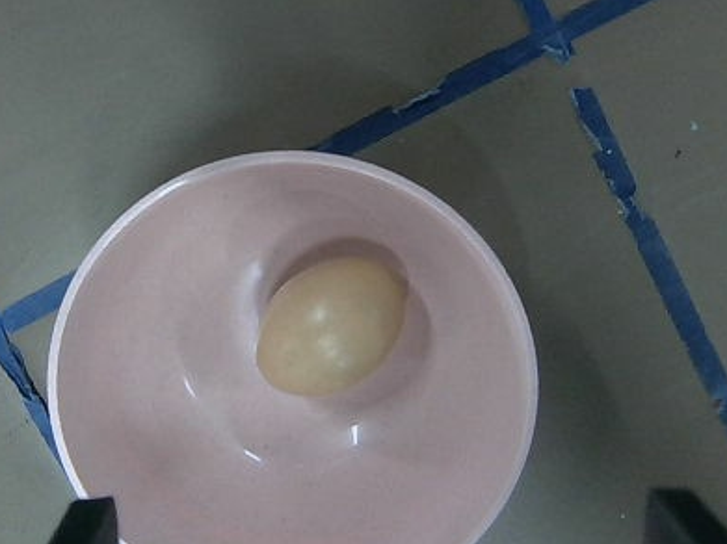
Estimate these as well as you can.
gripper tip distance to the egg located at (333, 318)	13.0 cm
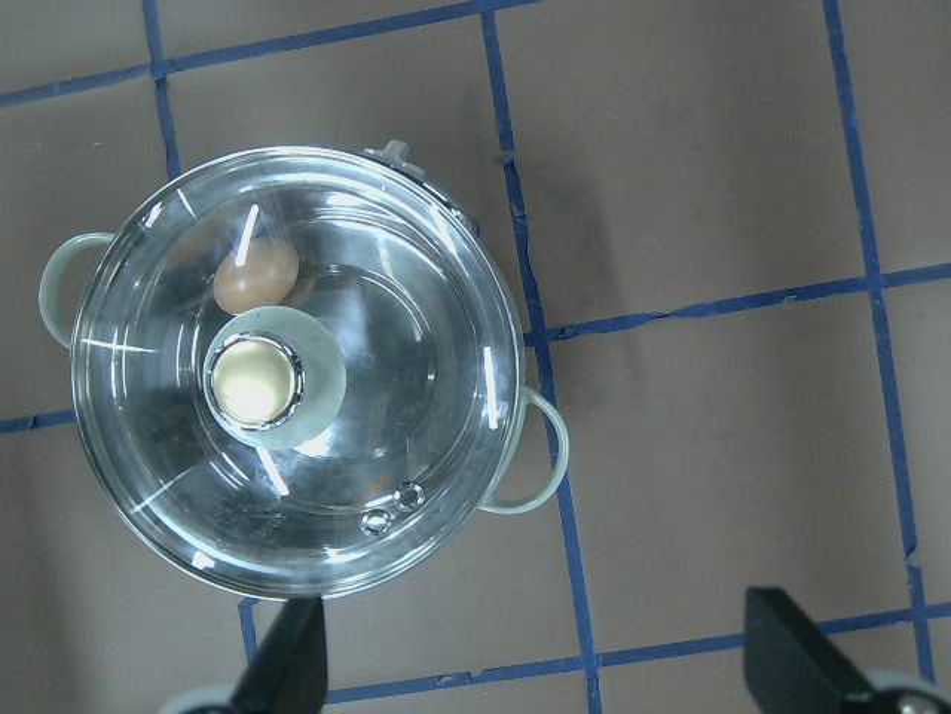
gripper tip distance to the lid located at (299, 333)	20.0 cm
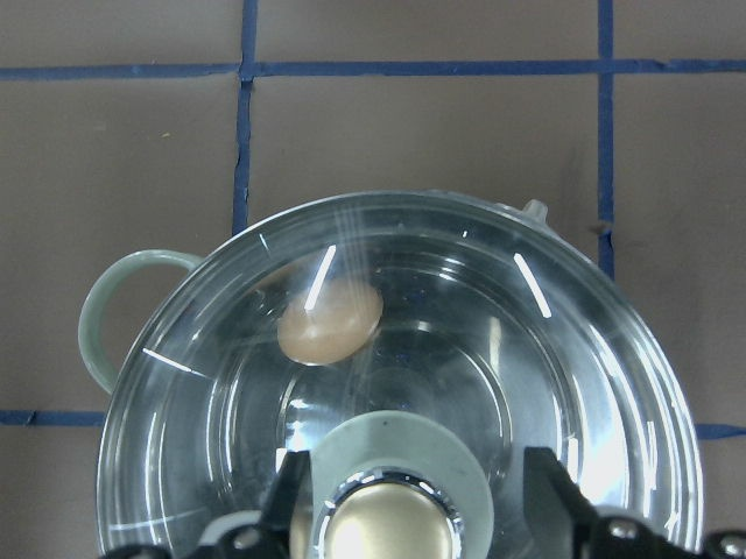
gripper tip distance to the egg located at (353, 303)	12.1 cm
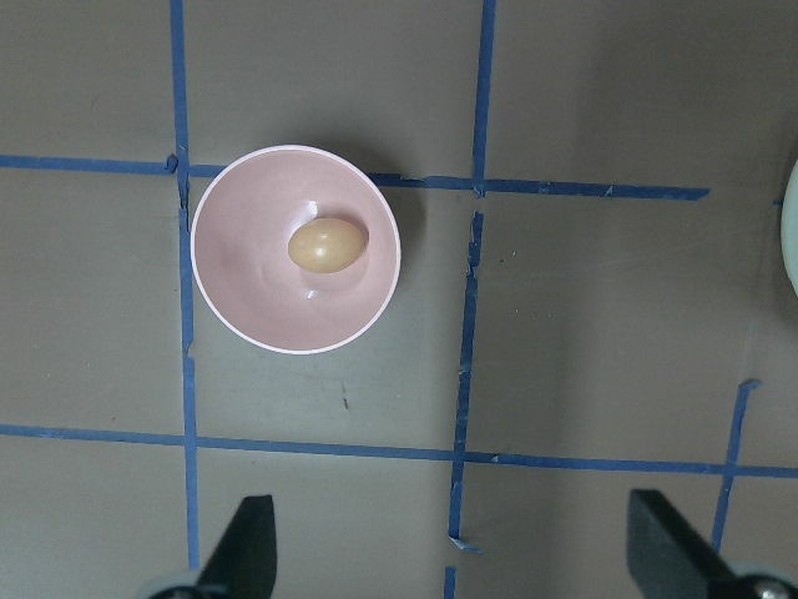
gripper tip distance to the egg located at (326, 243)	30.3 cm
